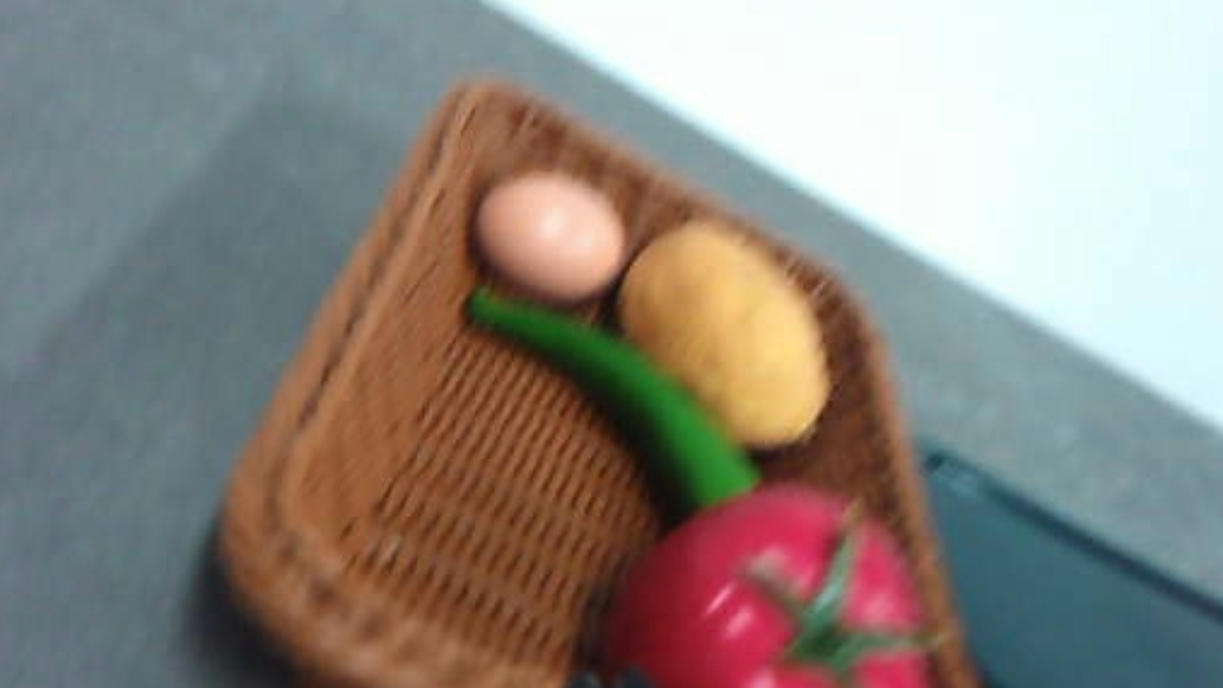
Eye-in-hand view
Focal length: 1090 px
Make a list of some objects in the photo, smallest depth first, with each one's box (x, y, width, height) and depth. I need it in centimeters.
1. green chili pepper: [468, 287, 292, 227]; 35.4 cm
2. yellow potato: [618, 222, 212, 225]; 39.3 cm
3. brown egg: [475, 171, 152, 133]; 40.6 cm

